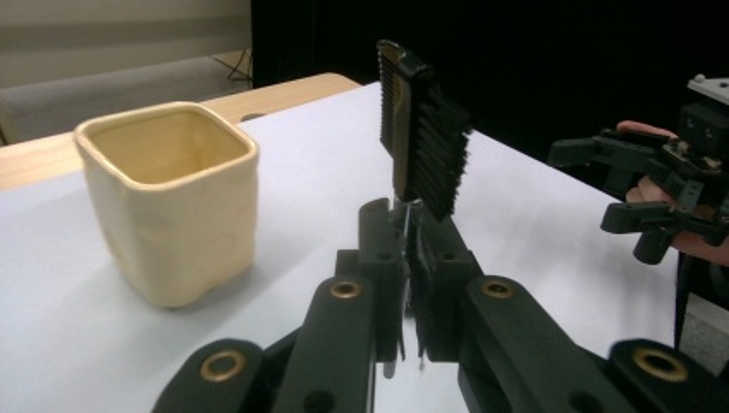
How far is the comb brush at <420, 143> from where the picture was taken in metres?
0.079
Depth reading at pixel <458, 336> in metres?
0.078
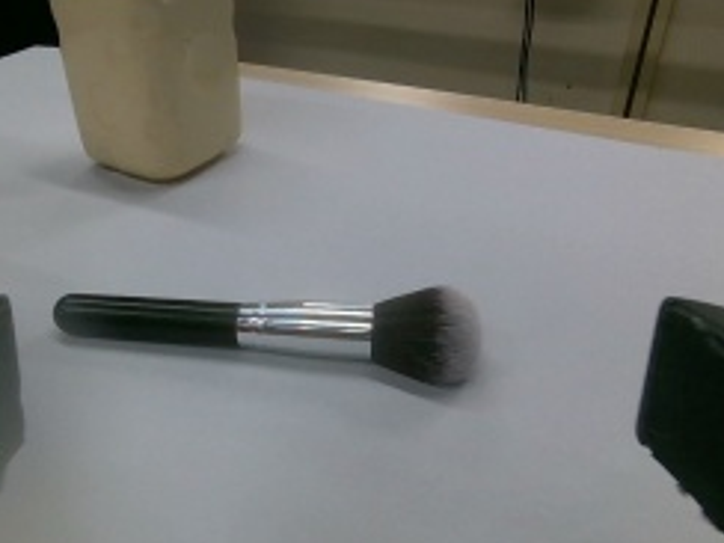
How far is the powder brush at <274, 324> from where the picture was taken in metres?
0.239
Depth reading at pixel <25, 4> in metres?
0.877
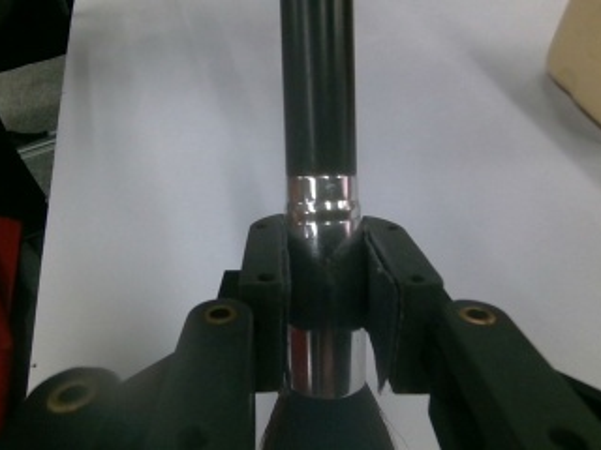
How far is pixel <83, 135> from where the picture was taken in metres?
0.271
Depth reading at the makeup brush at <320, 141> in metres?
0.076
